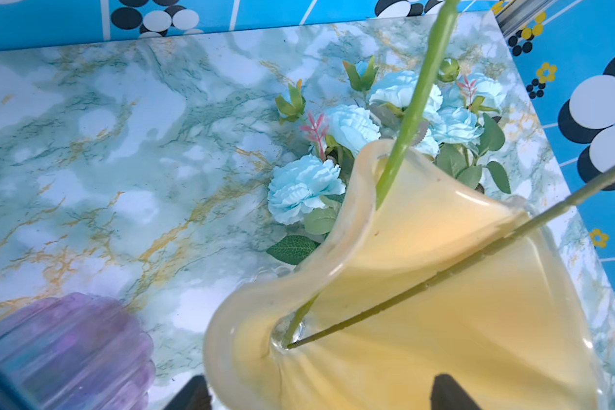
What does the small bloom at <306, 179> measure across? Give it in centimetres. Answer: That'd be about 4.5 centimetres.
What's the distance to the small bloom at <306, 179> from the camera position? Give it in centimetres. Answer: Looks like 28.7 centimetres.
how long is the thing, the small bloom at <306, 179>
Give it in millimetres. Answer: Best guess, 68 millimetres.
